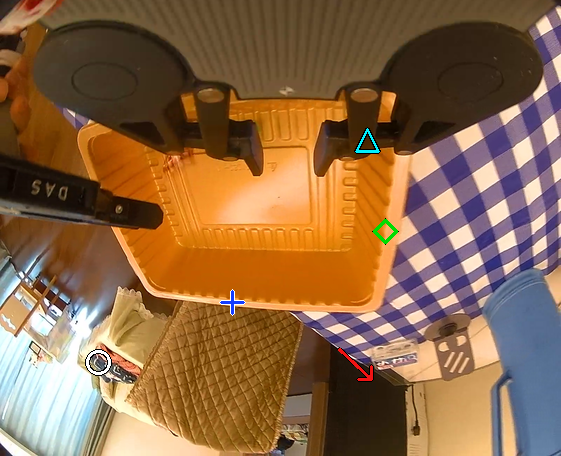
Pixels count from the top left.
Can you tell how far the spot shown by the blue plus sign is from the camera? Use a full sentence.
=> The spot shown by the blue plus sign is at a depth of 27.4 centimeters.
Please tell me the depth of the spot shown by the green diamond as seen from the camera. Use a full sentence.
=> The estimated depth of the spot shown by the green diamond from the camera is 19.3 centimeters.
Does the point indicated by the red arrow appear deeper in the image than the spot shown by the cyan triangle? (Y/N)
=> Y
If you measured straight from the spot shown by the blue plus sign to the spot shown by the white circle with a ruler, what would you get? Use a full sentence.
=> Measured point to point, the spot shown by the blue plus sign and the spot shown by the white circle are 250.6 centimeters apart.
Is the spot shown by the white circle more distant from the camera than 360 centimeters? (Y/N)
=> N
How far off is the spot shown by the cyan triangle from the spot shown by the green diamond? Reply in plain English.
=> Straight-line distance, the spot shown by the green diamond to the spot shown by the cyan triangle: 12.3 centimeters.
